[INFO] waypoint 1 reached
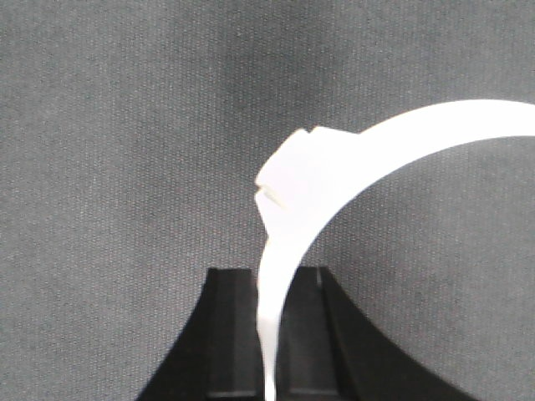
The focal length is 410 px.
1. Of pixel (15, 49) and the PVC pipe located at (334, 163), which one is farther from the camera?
pixel (15, 49)
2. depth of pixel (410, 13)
about 8.2 inches
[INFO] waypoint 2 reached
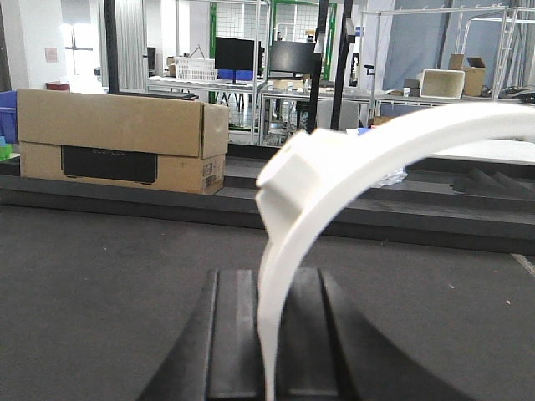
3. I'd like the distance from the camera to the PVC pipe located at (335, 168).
about 3.2 inches
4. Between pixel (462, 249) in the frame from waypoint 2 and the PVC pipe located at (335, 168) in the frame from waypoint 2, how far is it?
about 39.5 inches
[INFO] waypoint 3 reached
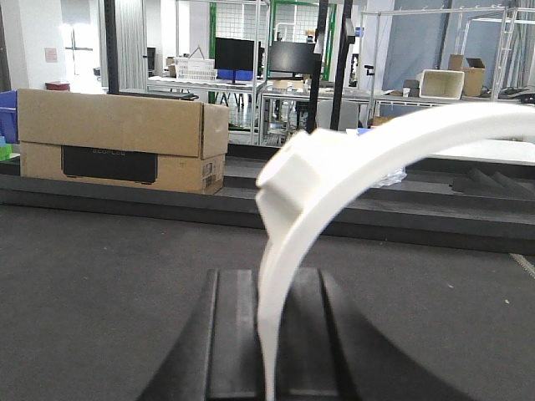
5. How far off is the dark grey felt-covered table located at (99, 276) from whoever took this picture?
about 30.0 inches
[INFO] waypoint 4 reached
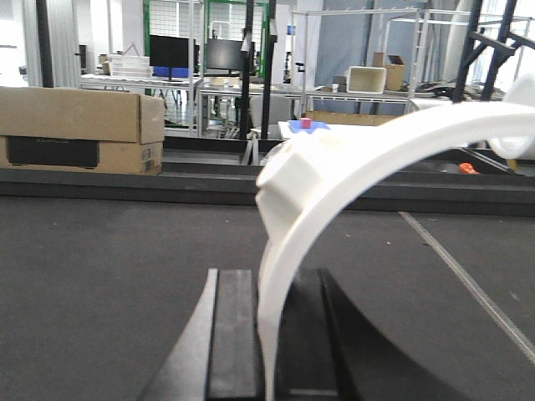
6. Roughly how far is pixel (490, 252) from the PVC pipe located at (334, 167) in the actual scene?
about 40.0 inches
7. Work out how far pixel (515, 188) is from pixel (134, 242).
about 41.1 inches
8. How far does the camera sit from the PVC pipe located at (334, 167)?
about 3.4 inches
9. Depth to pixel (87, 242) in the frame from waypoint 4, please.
about 35.5 inches
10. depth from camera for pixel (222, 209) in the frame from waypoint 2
about 39.5 inches
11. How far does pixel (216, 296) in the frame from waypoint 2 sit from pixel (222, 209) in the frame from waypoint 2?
about 36.0 inches
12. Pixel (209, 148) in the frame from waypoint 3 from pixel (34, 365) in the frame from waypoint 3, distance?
about 24.5 inches
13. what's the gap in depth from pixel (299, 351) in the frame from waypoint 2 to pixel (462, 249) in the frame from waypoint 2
about 35.1 inches
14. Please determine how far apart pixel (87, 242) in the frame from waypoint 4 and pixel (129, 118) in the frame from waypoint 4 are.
about 14.8 inches
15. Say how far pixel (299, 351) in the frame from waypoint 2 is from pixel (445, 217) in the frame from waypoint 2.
about 37.6 inches
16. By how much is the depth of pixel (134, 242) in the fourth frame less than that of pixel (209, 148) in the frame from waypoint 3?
5.5 inches
